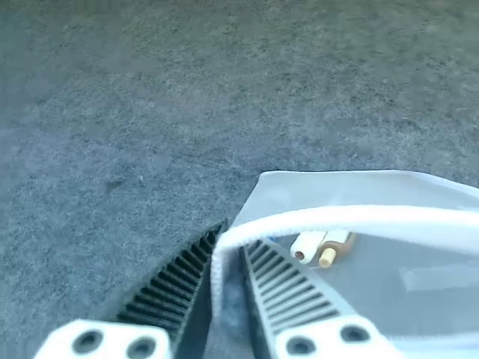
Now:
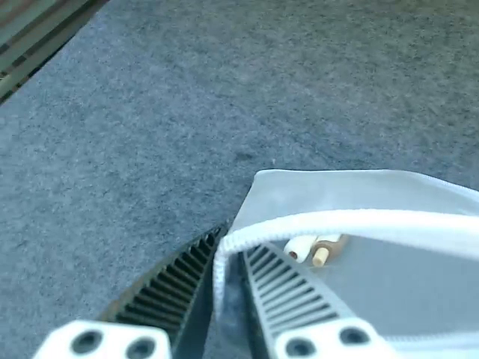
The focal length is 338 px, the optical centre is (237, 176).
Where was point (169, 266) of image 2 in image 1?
on the gripper
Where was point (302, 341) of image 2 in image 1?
on the gripper
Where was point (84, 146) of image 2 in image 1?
out of view
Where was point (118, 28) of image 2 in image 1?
out of view
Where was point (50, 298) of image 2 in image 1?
out of view
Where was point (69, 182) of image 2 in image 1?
out of view
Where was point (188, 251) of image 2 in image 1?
on the gripper
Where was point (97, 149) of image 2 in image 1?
out of view
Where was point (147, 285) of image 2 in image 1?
on the gripper
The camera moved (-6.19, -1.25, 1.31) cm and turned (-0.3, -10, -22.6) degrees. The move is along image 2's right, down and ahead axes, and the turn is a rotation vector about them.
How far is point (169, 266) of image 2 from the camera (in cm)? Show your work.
Same point in image 1: it moves with the camera, so can't triangulate
Depth by eye ≈ 10.4 cm
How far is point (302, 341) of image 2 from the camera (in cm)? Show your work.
Same point in image 1: it moves with the camera, so can't triangulate
Depth by eye ≈ 7.5 cm
